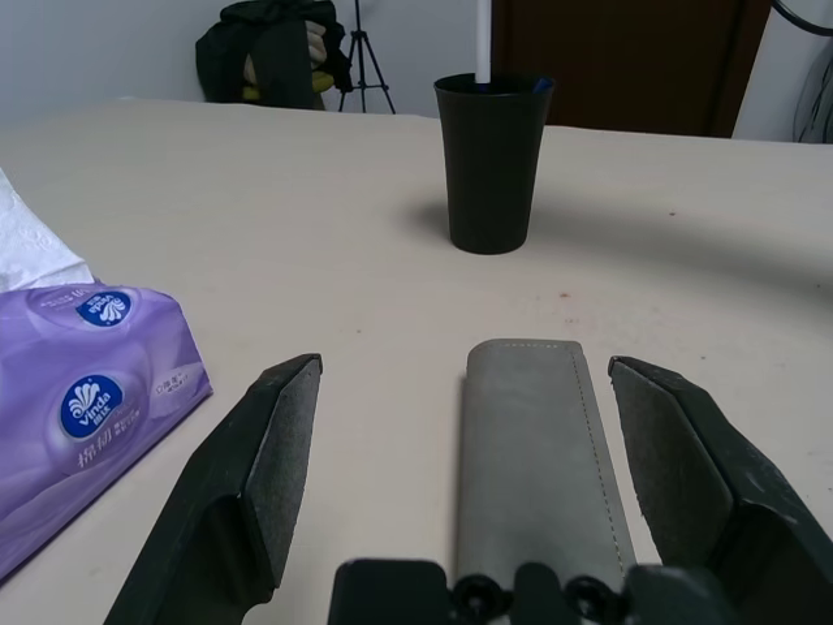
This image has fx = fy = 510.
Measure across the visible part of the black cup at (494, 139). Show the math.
Physical size ≈ 13.1 cm
Edges: (494, 76), (494, 253)
Apparent size = 253 − 76 = 177 px
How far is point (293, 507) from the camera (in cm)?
9.6
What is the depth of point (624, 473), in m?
0.216
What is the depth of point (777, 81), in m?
1.654
